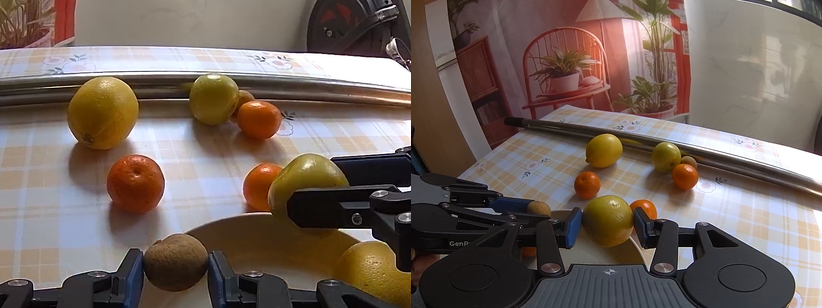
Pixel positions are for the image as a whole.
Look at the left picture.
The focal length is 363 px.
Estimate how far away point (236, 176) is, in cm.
29.0
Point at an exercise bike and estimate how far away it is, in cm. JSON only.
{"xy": [374, 15], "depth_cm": 101.1}
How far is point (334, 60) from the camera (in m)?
0.53
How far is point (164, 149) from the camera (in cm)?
30.3
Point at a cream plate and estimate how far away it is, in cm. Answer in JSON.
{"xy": [258, 257], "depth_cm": 22.1}
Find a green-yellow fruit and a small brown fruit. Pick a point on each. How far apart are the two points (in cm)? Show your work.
Green-yellow fruit: at (213, 98), depth: about 31.2 cm
Small brown fruit: at (176, 269), depth: about 14.2 cm
Gap across the image: about 10.9 cm
Depth gap = 31.2 - 14.2 = 17.0 cm
Straight-line distance = sqrt(gap across the image^2 + depth gap^2) = sqrt(10.9^2 + 17.0^2) = 20.2 cm
